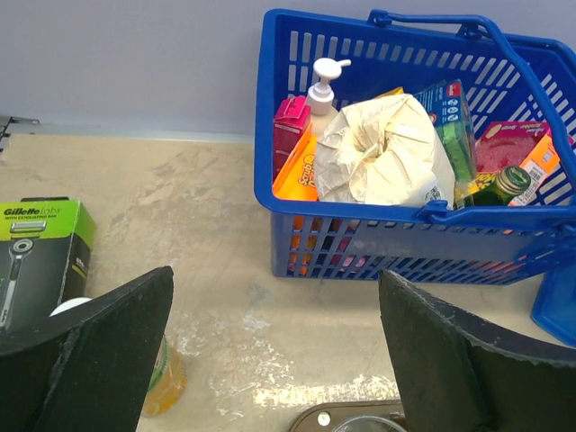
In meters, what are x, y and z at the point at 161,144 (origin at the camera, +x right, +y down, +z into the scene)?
(-0.200, -0.113, 0.529)

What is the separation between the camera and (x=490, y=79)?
0.476 meters

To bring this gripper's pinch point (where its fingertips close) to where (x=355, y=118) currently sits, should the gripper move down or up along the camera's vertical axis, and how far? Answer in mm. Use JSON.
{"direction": "up", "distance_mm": 114}

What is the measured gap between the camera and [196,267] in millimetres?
433

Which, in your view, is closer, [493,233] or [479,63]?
[493,233]

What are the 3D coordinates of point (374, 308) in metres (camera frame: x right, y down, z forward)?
(0.101, 0.112, 0.438)

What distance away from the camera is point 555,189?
0.421 meters

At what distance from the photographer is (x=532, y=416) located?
0.057 m

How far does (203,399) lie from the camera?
0.359m

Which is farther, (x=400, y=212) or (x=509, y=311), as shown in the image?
(x=509, y=311)

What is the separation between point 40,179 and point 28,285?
0.621 ft

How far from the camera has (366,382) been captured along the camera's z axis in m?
0.391

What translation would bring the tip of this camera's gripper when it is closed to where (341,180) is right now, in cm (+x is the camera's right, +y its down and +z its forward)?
(4.7, -5.6, 13.9)

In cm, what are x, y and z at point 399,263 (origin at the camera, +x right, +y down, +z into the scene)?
(11.6, 4.9, 38.7)

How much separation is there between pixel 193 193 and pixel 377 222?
11.21 inches

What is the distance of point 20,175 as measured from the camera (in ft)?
1.528

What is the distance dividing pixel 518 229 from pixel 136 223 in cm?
42.5

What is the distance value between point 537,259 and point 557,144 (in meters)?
0.136

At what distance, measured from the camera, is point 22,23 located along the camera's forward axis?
419mm

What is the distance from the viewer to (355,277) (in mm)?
436

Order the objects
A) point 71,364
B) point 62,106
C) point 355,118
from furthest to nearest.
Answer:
point 62,106 > point 355,118 > point 71,364

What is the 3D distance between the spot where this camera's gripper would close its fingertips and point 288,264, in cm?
24.6

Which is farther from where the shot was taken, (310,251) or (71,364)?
(310,251)

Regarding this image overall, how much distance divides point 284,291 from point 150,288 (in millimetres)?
320

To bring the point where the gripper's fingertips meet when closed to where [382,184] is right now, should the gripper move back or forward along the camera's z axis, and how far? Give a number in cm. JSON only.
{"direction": "forward", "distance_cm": 13.2}

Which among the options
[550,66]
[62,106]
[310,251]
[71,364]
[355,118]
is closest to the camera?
[71,364]

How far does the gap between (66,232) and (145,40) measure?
0.852 feet
